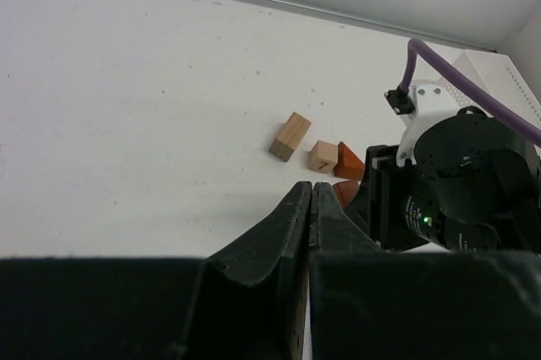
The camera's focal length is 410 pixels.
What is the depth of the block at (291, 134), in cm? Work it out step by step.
Real span ≈ 6.3 cm
Opposite edges: (277, 155), (303, 117)
Span in the image = √((303 - 277)² + (155 - 117)²) = 46 px
Distance from the camera = focal length × real span / span in the image = 410 × 6.3 / 46 = 56.2 cm
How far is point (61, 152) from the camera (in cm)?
41.9
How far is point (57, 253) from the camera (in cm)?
36.8
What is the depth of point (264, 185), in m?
0.499
